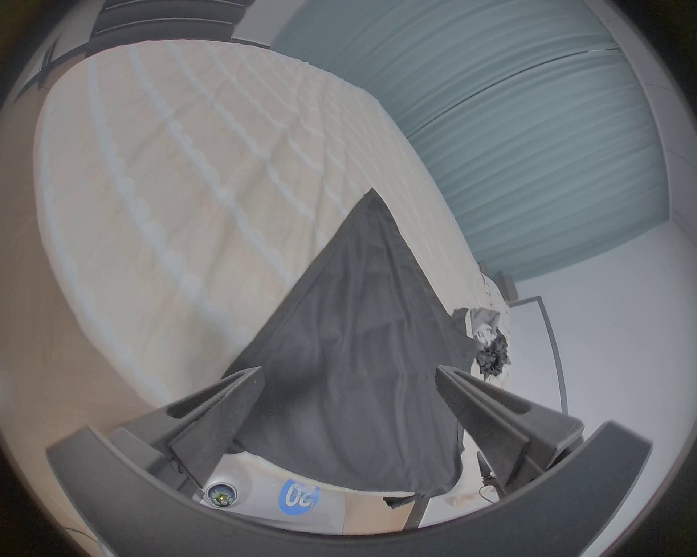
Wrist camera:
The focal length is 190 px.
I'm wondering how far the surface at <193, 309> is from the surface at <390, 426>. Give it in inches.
10.2 in.
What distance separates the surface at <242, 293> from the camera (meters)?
0.149 m.
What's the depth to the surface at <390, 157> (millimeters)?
562 mm.
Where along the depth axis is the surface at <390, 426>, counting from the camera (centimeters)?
20.5 cm.
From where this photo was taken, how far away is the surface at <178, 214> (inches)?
4.8 in.
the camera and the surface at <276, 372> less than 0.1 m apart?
No.
